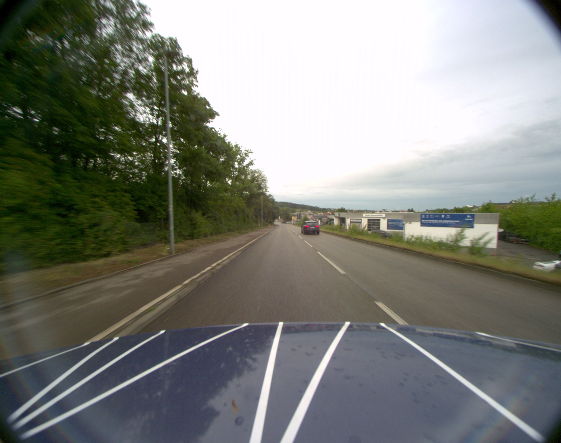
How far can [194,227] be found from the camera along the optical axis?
13.9 metres

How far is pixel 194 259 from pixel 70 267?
3.58 meters

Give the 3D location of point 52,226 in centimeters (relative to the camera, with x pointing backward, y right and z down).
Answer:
(-549, -639, 7)

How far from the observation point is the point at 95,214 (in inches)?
273

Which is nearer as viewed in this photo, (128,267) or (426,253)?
(128,267)

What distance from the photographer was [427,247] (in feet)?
29.6

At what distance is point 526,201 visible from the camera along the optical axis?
43.0m

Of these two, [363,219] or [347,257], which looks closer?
[347,257]

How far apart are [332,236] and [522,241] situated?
136 feet

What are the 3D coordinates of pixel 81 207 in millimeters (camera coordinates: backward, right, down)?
(-6415, -6510, -535)

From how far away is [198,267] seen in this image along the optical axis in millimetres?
6968

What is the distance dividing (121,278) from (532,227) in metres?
57.9

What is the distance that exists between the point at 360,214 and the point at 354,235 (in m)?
39.2

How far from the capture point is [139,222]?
11062 mm

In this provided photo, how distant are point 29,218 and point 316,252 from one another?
33.0 ft

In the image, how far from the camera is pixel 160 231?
35.4 ft

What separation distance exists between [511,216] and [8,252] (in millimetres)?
61513

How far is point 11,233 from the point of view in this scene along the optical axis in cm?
462

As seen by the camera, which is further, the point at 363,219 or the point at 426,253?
the point at 363,219

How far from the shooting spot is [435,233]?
29667mm

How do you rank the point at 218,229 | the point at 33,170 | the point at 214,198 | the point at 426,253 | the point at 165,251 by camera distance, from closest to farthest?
the point at 33,170, the point at 426,253, the point at 165,251, the point at 214,198, the point at 218,229

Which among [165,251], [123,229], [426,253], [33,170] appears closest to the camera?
[33,170]

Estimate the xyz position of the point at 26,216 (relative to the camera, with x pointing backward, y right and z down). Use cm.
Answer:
(-506, -654, -17)
